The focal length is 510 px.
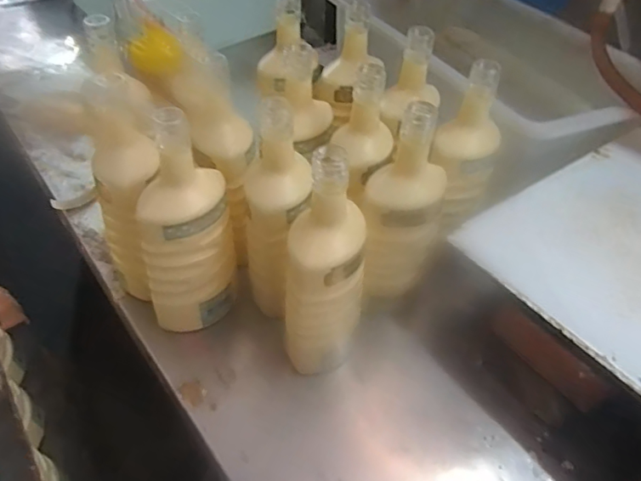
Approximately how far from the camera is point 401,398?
540mm

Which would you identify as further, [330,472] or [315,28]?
[315,28]

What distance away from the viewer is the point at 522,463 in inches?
19.47

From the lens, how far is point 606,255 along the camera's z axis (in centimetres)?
53.3

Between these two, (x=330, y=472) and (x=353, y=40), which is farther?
(x=353, y=40)

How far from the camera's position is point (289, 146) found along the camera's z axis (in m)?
0.49

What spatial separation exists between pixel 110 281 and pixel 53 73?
57.9 centimetres

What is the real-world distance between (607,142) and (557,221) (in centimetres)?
20.2

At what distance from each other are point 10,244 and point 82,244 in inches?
29.94

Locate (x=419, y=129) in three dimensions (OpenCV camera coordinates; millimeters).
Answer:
(93, -104, 478)

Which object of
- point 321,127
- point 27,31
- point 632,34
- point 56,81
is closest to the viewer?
point 321,127

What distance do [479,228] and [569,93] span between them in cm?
50.3

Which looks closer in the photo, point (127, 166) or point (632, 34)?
point (127, 166)

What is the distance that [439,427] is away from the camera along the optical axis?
0.51 meters

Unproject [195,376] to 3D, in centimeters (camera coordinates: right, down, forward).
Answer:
(-13.4, 14.7, 54.8)

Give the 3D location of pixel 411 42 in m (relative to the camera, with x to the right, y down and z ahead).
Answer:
(0.105, -0.228, 0.585)

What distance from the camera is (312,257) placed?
0.44 meters

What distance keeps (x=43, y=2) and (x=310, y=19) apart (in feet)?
2.22

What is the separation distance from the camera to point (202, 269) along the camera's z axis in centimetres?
53.6

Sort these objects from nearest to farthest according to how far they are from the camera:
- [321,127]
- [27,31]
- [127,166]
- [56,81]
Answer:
1. [127,166]
2. [321,127]
3. [56,81]
4. [27,31]

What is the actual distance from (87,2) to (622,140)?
1244 mm

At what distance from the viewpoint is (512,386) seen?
0.53 m

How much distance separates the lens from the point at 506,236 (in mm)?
540
